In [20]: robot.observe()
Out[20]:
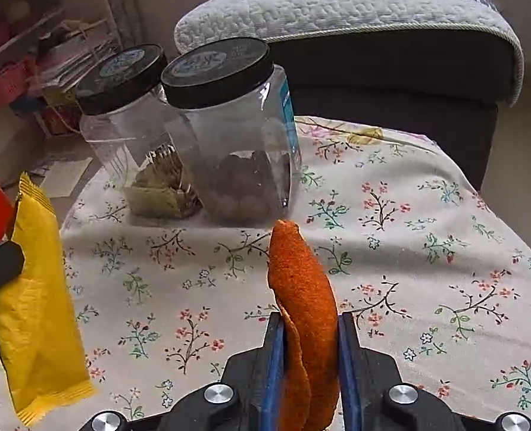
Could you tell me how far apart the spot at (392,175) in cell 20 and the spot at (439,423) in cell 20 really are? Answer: 32.1 cm
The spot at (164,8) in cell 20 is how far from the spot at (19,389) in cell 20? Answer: 132.4 cm
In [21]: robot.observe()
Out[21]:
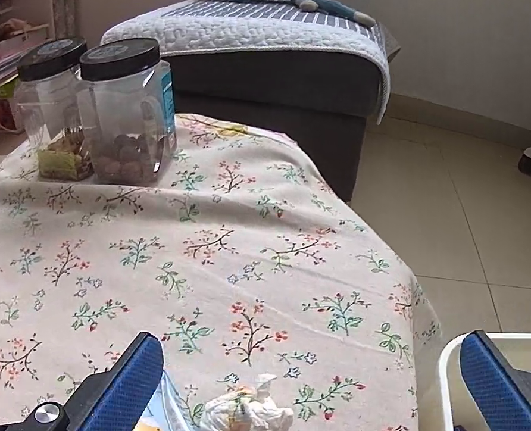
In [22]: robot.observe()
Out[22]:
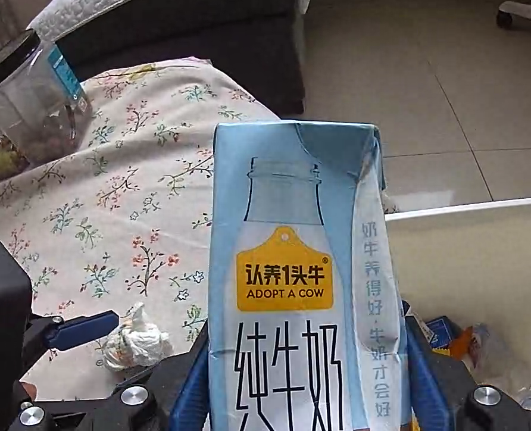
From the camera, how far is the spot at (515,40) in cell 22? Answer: 80.5 cm
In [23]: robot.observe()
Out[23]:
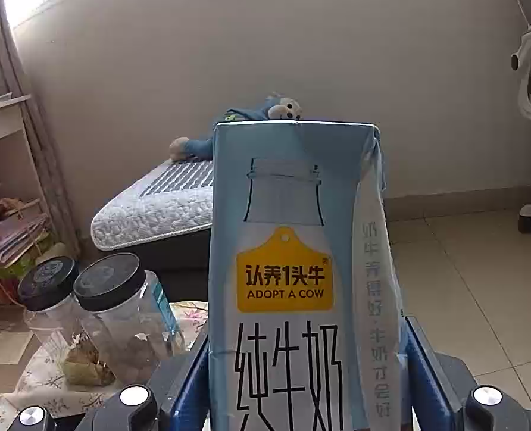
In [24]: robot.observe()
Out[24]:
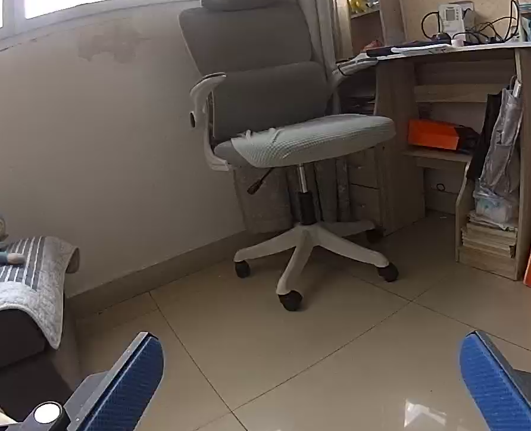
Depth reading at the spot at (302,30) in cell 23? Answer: 106.9 cm
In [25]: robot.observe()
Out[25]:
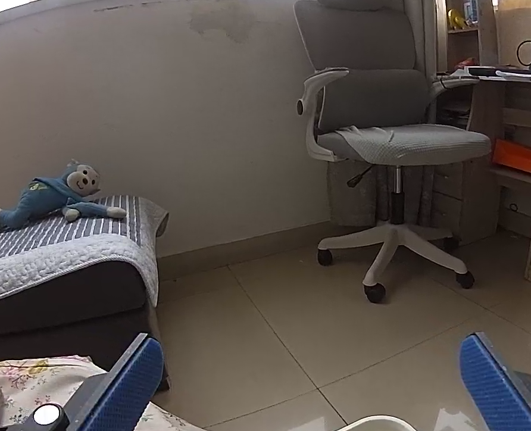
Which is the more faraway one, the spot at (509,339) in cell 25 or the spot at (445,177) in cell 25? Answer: the spot at (445,177) in cell 25
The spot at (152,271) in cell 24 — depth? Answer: 134.9 cm
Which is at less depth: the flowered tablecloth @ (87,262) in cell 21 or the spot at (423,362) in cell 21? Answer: the spot at (423,362) in cell 21
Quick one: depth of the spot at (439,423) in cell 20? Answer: 5.9 cm
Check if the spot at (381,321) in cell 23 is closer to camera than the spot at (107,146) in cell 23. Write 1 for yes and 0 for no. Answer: 1
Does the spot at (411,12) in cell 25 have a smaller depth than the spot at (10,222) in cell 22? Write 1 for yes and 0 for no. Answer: 0
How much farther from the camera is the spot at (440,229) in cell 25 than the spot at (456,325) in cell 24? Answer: 52.7 cm
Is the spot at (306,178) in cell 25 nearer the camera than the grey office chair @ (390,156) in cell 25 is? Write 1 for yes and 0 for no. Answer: 0
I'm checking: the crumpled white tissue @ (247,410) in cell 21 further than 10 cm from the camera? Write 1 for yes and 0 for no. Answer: 1
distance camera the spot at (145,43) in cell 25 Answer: 112.2 cm
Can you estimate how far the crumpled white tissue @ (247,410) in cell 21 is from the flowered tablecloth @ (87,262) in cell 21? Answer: 21.5 cm
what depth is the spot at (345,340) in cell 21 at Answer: 27.2 cm
